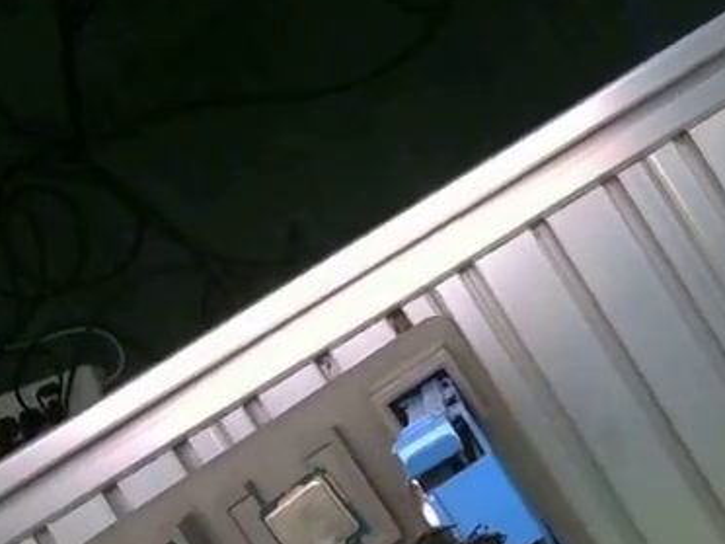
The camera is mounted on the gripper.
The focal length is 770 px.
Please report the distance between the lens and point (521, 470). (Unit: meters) About 0.350 m.
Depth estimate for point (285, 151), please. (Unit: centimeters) About 119.9 cm.
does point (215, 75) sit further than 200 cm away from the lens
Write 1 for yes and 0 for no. 0
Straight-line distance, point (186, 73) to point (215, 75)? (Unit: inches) About 1.8 in.
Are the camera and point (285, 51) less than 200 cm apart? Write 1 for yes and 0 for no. 1
